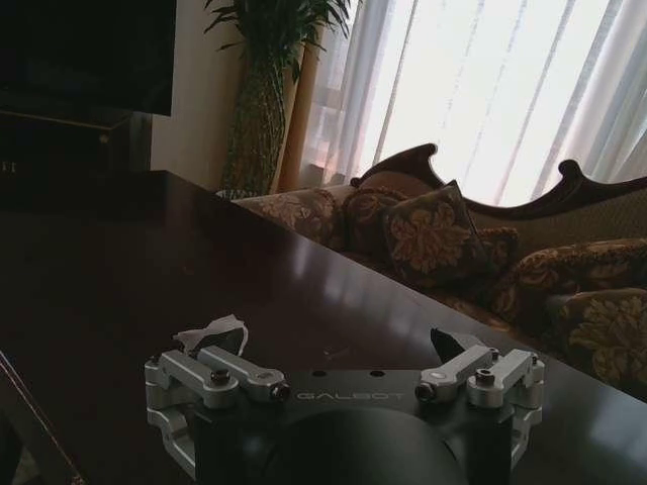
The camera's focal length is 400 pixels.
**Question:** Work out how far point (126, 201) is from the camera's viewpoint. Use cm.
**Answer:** 68

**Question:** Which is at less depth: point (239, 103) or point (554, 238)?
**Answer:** point (554, 238)

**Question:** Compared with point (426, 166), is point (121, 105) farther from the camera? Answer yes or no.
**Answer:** Yes

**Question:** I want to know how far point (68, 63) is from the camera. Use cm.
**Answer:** 204

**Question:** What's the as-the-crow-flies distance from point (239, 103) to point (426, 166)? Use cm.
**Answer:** 105

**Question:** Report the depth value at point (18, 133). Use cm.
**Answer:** 203

